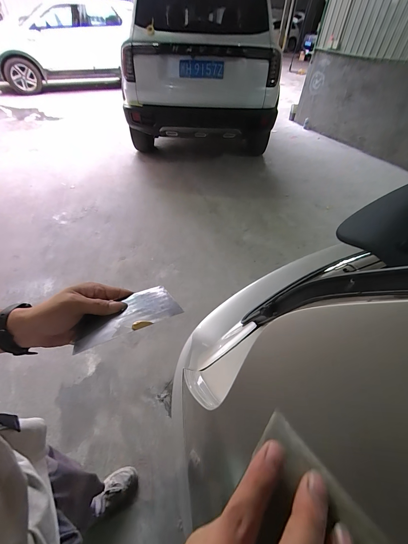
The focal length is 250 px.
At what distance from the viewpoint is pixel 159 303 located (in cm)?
37.7

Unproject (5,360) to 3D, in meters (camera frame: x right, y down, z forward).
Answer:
(-1.040, 0.461, 1.302)

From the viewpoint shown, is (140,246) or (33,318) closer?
(33,318)

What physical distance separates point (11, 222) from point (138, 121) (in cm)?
138.3

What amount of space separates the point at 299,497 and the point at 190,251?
2.075 meters

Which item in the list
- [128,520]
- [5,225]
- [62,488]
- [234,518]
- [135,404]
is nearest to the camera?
[234,518]

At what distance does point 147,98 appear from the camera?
207.4 centimetres

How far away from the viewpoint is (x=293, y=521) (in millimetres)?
135

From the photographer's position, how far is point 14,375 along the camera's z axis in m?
1.276

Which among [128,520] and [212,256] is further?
[212,256]

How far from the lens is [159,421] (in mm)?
1228

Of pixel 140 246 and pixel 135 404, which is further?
pixel 140 246

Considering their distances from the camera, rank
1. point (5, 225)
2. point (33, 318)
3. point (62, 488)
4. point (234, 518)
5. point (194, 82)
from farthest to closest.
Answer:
point (194, 82), point (5, 225), point (62, 488), point (33, 318), point (234, 518)

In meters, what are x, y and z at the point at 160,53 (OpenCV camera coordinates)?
(-0.320, -1.611, 1.838)

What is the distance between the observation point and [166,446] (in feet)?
3.838

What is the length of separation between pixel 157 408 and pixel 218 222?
5.629 ft

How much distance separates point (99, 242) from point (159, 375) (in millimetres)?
1243

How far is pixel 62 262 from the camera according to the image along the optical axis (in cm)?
188.2

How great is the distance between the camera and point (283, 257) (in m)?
2.202

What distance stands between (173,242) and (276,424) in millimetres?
2167

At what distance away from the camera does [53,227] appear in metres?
2.094

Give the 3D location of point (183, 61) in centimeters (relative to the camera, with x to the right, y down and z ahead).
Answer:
(-17.5, -178.1, 210.4)

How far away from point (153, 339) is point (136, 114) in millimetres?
1924
